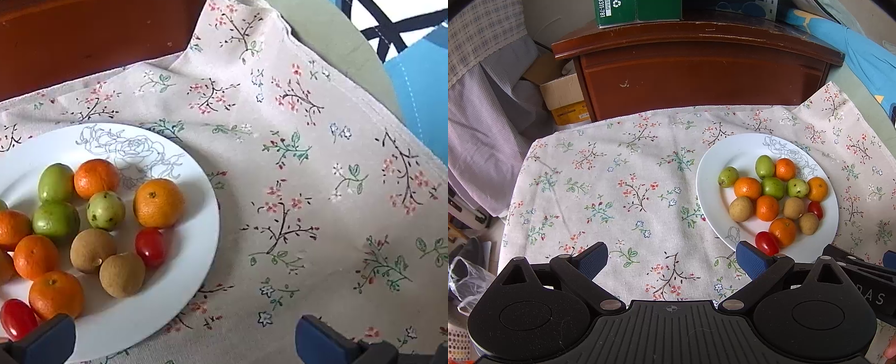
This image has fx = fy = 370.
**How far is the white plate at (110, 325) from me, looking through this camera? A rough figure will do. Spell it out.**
Nineteen centimetres.

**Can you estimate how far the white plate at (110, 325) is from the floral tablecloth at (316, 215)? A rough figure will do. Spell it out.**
Seventeen centimetres.

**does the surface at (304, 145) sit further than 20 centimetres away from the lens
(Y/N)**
Y.

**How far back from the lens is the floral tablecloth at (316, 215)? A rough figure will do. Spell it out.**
Twenty-seven centimetres.

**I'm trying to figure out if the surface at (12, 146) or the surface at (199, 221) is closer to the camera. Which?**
The surface at (199, 221).

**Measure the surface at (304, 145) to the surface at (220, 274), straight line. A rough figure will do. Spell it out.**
Fourteen centimetres.

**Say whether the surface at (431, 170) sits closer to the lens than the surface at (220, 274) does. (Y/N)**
Y.

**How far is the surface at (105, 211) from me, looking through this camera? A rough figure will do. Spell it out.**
Twenty-two centimetres.

